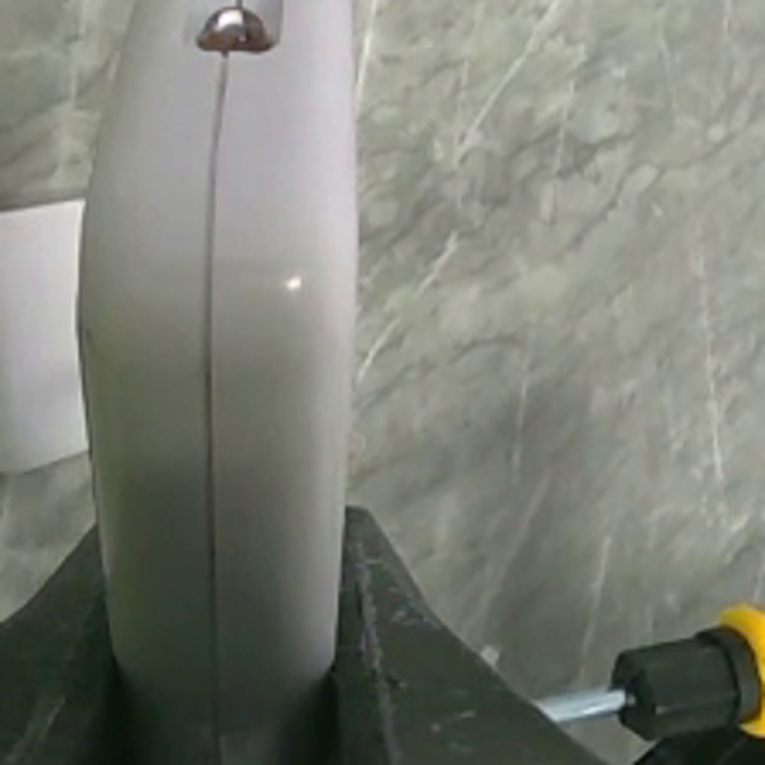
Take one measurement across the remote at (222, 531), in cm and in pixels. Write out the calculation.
Real size ≈ 1.6 cm
Edge pixels: (100, 531), (339, 531)
Size in the image = 339 - 100 = 239 px
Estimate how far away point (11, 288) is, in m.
0.245
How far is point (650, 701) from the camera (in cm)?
18.8
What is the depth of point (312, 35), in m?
0.094
